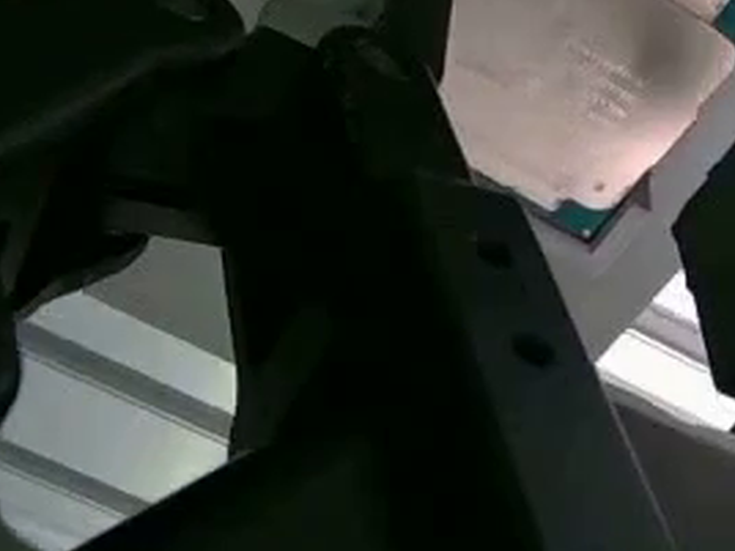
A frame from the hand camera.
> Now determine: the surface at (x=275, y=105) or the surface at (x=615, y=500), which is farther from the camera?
the surface at (x=275, y=105)
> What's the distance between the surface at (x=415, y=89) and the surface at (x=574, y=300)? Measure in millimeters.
108 mm
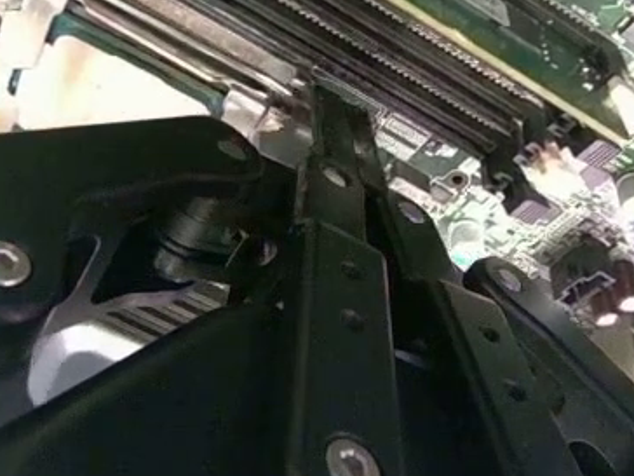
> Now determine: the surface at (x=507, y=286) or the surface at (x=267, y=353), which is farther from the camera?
the surface at (x=507, y=286)
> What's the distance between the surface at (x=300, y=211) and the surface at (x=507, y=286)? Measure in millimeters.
38 mm
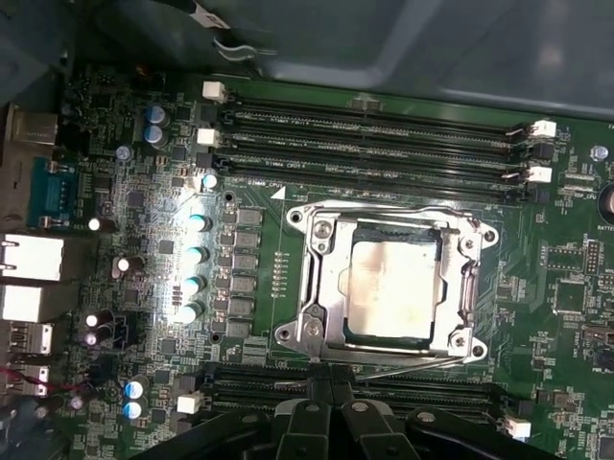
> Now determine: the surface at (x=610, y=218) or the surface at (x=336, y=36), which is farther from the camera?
the surface at (x=610, y=218)
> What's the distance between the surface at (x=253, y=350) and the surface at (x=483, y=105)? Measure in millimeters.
164 mm
